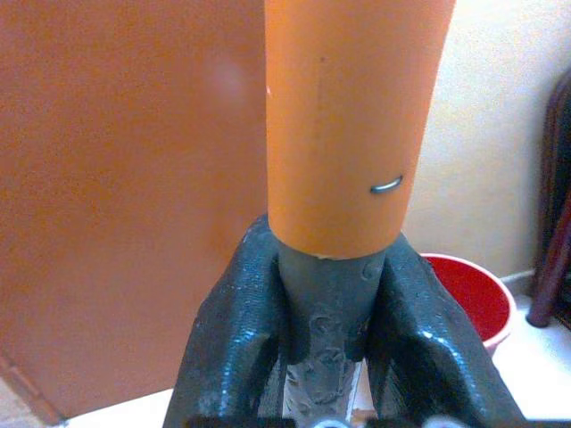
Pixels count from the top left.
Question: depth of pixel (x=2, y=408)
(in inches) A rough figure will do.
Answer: Looks like 33in.

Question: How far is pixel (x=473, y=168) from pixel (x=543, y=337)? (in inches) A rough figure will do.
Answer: That's roughly 19in.

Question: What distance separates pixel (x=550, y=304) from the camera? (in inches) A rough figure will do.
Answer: Maybe 35in.

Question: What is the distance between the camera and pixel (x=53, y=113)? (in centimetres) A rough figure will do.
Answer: It's roughly 56cm from the lens.

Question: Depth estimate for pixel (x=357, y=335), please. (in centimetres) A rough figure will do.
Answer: 7cm.

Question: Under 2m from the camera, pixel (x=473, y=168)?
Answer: yes

